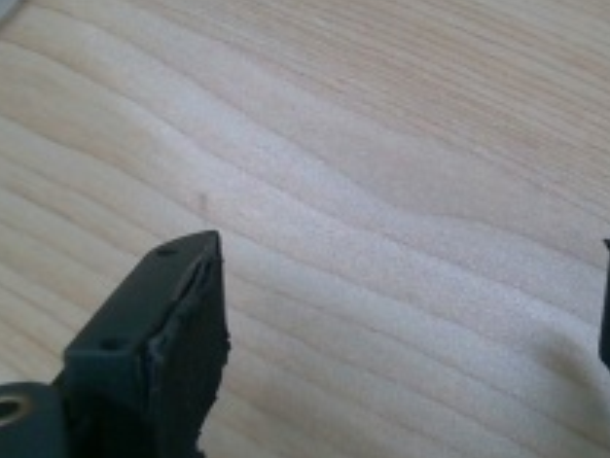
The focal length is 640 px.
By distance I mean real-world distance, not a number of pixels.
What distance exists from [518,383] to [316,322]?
3.8 centimetres

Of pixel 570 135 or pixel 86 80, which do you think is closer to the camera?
pixel 570 135

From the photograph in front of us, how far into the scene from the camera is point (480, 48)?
0.147 metres

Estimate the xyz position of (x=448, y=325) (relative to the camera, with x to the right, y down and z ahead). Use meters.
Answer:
(0.027, 0.018, 0.117)

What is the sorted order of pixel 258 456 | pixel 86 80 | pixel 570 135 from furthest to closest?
pixel 86 80, pixel 570 135, pixel 258 456

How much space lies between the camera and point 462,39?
0.149 m

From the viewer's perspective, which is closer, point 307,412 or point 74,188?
point 307,412

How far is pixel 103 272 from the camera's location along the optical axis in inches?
5.17

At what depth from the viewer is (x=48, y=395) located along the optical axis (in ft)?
0.214

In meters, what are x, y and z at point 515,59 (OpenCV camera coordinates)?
(0.049, -0.040, 0.144)

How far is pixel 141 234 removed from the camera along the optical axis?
0.134 metres

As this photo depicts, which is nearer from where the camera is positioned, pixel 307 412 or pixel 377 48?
pixel 307 412

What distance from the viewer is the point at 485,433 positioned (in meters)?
0.106

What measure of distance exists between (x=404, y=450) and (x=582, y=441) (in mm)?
30

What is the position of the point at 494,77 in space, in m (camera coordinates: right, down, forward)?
(0.044, -0.035, 0.143)

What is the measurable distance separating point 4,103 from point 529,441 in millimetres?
138

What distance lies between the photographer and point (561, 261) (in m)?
0.120

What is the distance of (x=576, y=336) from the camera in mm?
112

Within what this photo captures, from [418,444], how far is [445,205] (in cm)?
4.8

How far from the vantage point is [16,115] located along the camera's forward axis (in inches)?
6.09

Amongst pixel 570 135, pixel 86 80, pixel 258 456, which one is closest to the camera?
pixel 258 456

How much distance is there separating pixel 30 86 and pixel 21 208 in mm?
36

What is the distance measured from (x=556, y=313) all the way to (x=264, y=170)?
6.7cm
